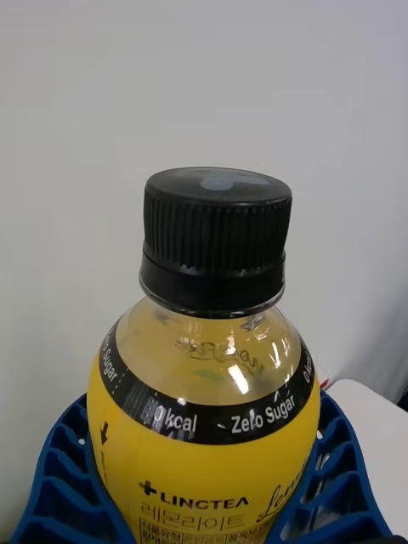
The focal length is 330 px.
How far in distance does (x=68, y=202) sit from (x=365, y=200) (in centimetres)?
39.2

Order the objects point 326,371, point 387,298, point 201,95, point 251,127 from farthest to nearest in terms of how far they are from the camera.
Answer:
point 387,298 → point 326,371 → point 251,127 → point 201,95

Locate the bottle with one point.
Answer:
[208, 408]

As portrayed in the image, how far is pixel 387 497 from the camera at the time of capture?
0.48 m

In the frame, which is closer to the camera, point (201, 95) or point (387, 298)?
point (201, 95)

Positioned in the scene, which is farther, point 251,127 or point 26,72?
point 251,127

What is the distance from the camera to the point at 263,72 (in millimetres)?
246

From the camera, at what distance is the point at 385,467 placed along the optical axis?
523mm

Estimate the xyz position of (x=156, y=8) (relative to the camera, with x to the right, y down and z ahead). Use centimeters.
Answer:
(-2.5, -14.5, 18.1)

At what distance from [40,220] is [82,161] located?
0.130 ft

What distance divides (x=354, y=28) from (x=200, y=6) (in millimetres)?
175

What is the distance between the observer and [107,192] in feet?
0.66

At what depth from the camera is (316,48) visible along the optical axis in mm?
272

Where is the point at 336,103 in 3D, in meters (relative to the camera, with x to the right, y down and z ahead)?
(0.130, -0.166, 0.322)

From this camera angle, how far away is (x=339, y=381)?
67.8 cm

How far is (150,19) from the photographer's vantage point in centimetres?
18.1

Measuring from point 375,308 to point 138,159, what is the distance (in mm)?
612

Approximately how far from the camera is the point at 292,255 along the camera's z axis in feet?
1.23
